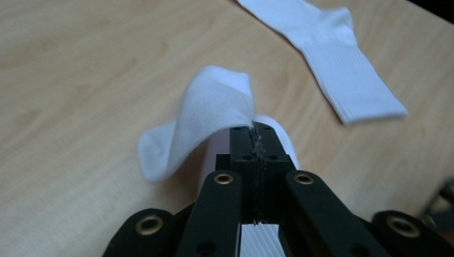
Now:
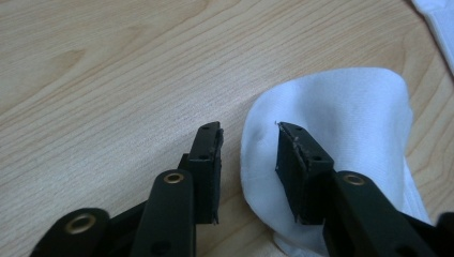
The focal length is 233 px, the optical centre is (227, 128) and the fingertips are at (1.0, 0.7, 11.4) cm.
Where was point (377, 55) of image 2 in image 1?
[267, 82]
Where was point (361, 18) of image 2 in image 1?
[254, 56]
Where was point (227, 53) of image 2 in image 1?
[153, 98]
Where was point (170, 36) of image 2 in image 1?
[108, 90]
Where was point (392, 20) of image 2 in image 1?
[277, 55]
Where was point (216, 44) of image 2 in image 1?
[146, 91]
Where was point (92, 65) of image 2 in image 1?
[46, 120]
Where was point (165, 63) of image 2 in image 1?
[105, 110]
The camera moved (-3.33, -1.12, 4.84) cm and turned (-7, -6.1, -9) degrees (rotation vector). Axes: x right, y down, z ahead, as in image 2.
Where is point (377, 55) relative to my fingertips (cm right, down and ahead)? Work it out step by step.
In image 1: (267, 82)
Lens distortion: small
With the camera's turn undone = (267, 82) rotated by (7, 6.1, 9) degrees = (304, 59)
Parallax in x = 304 − 377 = -73 px
Pixels from centre = 304 − 227 = 77 px
Depth = (focal length × move right − pixels from centre × move ahead) ÷ parallax = (233 × (-3.33) − 77 × 4.84) ÷ (-73) = (-775.89 − 372.68) ÷ (-73) = -1148.57 ÷ (-73) = 15.7 cm
Right of the camera = (x − centre x) × depth ÷ focal length = (377 − 227) × 15.7 ÷ 233 = 10.1 cm
Down from the camera = (y − centre y) × depth ÷ focal length = (55 − 128) × 15.7 ÷ 233 = -4.9 cm
Offset = (right, down, depth) − fingertips = (10.1, -4.9, 15.7) − (1.0, 0.7, 11.4) = (9.1, -5.6, 4.3) cm
Would closing now pinch that exact spot? no
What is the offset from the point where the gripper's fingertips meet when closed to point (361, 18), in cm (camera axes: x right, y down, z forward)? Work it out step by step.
In image 1: (254, 56)
Lens distortion: small
With the camera's turn undone = (254, 56) rotated by (7, 6.1, 9) degrees = (295, 29)
Parallax in x = 295 − 361 = -66 px
Pixels from centre = 295 − 227 = 68 px
Depth = (focal length × move right − pixels from centre × move ahead) ÷ parallax = (233 × (-3.33) − 68 × 4.84) ÷ (-66) = (-775.89 − 329.12) ÷ (-66) = -1105.01 ÷ (-66) = 16.7 cm
Right of the camera ≈ 9.7 cm
Down from the camera ≈ -8.0 cm
Offset = (right, down, depth) − fingertips = (9.7, -8.0, 16.7) − (1.0, 0.7, 11.4) = (8.7, -8.7, 5.3) cm
Would closing now pinch that exact spot? no
